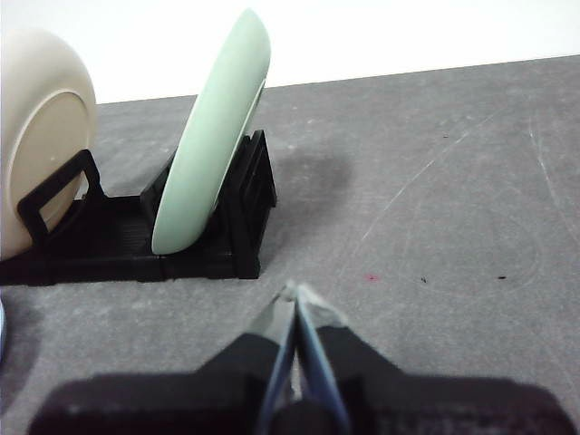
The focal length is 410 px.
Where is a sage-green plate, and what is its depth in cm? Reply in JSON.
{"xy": [222, 111], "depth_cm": 23.9}
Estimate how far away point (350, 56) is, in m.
0.710
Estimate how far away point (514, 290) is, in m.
0.278
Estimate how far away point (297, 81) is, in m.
0.745
